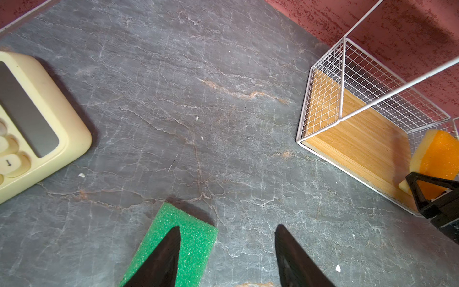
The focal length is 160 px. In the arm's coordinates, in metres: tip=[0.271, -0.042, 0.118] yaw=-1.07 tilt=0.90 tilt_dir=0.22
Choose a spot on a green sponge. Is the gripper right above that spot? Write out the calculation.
Green sponge: pixel (191, 238)
Spot straight below the gripper: (198, 225)
Error right in the picture ≈ -0.006 m
Error up in the picture ≈ -0.011 m
Picture right, in the arm's axes = (cos(yaw), sin(yaw)) = (cos(-1.07), sin(-1.07)) = (0.480, -0.877)
Picture up, in the arm's axes = (-sin(yaw), cos(yaw)) = (0.877, 0.480)
Move = error right × picture right + error up × picture up = -0.006 × (0.480, -0.877) + (-0.011) × (0.877, 0.480) = (-0.013, 0.000) m
Target = tip + move = (0.271, -0.042) + (-0.013, 0.000) = (0.258, -0.042) m
Distance to move = √((-0.013)² + 0.000²) = 0.013 m
Lined up (within 0.02 m)? 0.013 < 0.02, so yes
